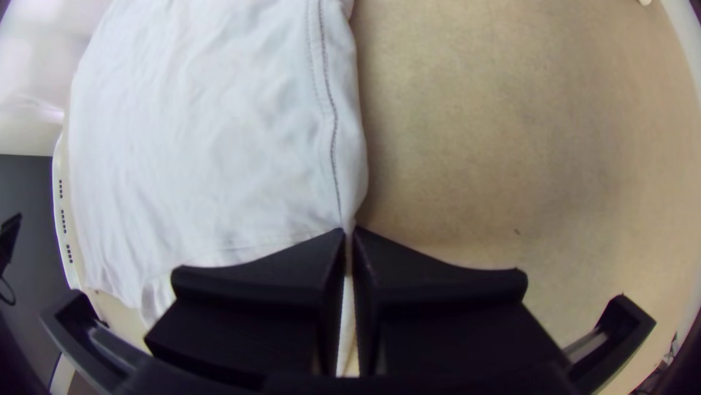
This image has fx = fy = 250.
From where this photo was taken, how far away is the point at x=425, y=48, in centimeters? Around 10.6 cm
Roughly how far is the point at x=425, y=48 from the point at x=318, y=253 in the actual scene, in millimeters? Around 100 mm
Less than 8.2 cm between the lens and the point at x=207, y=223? No
